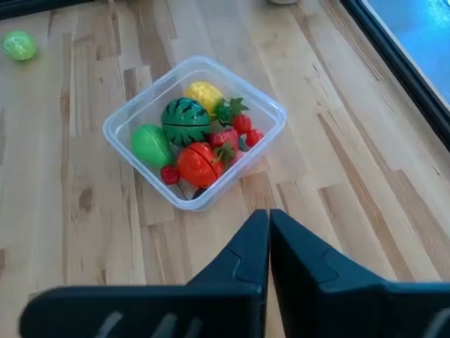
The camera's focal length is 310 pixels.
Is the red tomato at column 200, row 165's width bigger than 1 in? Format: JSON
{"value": true}

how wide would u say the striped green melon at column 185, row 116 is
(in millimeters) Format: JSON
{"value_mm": 59}

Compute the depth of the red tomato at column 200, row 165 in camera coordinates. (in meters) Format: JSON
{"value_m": 0.350}

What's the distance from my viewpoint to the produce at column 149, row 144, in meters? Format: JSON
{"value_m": 0.375}

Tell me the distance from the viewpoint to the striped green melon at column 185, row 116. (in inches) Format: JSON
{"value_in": 14.4}

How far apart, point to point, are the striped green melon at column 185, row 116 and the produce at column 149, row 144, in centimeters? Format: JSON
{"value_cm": 5.6}

